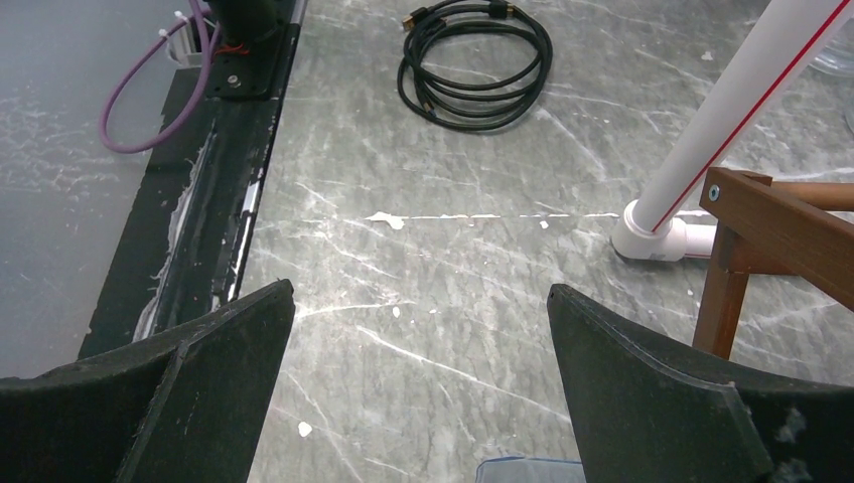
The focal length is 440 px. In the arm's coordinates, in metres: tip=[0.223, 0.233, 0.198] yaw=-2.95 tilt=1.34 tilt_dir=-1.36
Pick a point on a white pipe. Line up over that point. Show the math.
White pipe: at (799, 24)
Going straight down, the gripper lands at: (446, 381)
Error right in the image: about 0.139 m
Error up in the image: about 0.089 m
Image right, in the arm's axes = (cos(yaw), sin(yaw)) = (cos(-2.95), sin(-2.95)) = (-0.982, -0.190)
Image up, in the arm's axes = (-sin(yaw), cos(yaw)) = (0.190, -0.982)
Move = error right * image right + error up * image up = 0.139 * (-0.982, -0.190) + 0.089 * (0.190, -0.982) = (-0.120, -0.114) m
New position = tip + move = (0.223, 0.233) + (-0.120, -0.114) = (0.103, 0.119) m
Distance to move = sqrt((-0.120)^2 + (-0.114)^2) = 0.166 m
Already lined up (within 0.02 m)? 0.166 >= 0.02, so no
